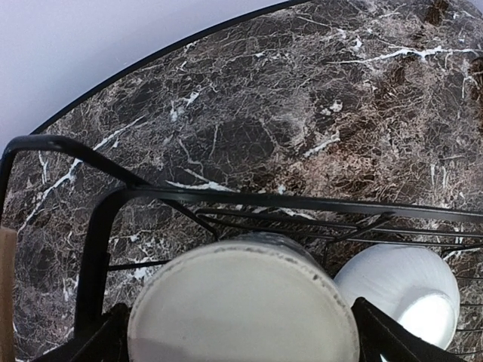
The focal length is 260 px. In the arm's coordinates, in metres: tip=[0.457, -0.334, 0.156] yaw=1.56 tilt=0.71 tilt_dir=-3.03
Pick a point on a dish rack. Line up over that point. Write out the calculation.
Dish rack: pixel (334, 222)
Going straight down, the gripper lands at: (241, 319)
Offset right in the image ~ 0.072 m
Offset up in the image ~ 0.053 m
Image right, in the arm's axes = (cos(yaw), sin(yaw)) = (cos(1.56), sin(1.56)) = (0.011, 1.000)
Image up, in the arm's axes = (-sin(yaw), cos(yaw)) = (-1.000, 0.011)
Move = offset right * image right + offset up * image up = 0.072 * (0.011, 1.000) + 0.053 * (-1.000, 0.011) = (-0.052, 0.073) m
New position = tip + move = (0.457, -0.334) + (-0.052, 0.073) = (0.405, -0.261) m
Length of the move = sqrt((-0.052)**2 + 0.073**2) = 0.090 m
Lined up before moving (within 0.02 m)? 0.090 >= 0.02, so no
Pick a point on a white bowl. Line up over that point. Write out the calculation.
White bowl: pixel (408, 282)
Going straight down, the gripper lands at: (241, 319)
Offset right in the image ~ 0.103 m
Offset up in the image ~ 0.000 m
Image right, in the arm's axes = (cos(yaw), sin(yaw)) = (cos(1.56), sin(1.56)) = (0.011, 1.000)
Image up, in the arm's axes = (-sin(yaw), cos(yaw)) = (-1.000, 0.011)
Move = offset right * image right + offset up * image up = 0.103 * (0.011, 1.000) + 0.000 * (-1.000, 0.011) = (0.001, 0.103) m
New position = tip + move = (0.457, -0.334) + (0.001, 0.103) = (0.458, -0.231) m
Length of the move = sqrt(0.001**2 + 0.103**2) = 0.103 m
Lined up before moving (within 0.02 m)? 0.103 >= 0.02, so no
